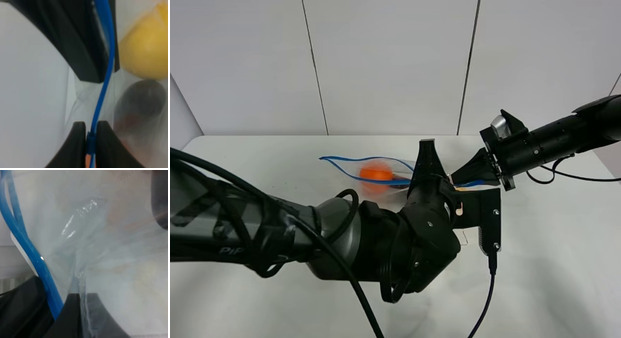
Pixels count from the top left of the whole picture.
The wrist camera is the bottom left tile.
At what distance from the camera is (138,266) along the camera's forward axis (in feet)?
0.943

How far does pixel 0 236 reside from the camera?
1.106 metres

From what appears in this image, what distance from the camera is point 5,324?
0.110 metres

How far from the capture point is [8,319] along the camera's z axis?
0.114 meters

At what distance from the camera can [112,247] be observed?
314 millimetres

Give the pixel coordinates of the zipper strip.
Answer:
[23,240]

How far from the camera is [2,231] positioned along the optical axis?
106.1 cm

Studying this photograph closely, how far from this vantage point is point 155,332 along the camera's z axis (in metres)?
0.266
